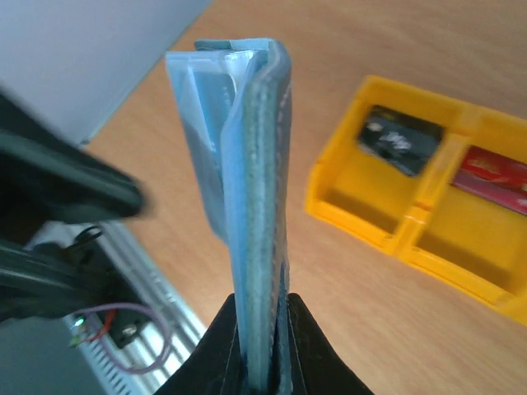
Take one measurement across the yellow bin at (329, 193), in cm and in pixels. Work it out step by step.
Actual span ≈ 18.1 cm
Edge pixels: (410, 264), (490, 109)
Apparent span = √((490 − 410)² + (264 − 109)²) = 174 px
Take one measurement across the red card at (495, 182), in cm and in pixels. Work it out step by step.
Actual span ≈ 5.3 cm
Edge pixels: (488, 200), (506, 157)
Apparent span = √((506 − 488)² + (200 − 157)²) = 47 px
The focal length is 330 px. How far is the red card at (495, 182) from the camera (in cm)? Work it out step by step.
Distance = focal length × actual span / apparent span = 330 × 5.3 / 47 = 37.2 cm
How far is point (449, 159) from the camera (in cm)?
32.7
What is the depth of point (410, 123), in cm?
39.1
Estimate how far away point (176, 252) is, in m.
0.490
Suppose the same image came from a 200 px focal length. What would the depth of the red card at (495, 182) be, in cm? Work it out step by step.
Distance = focal length × actual span / apparent span = 200 × 5.3 / 47 = 22.6 cm
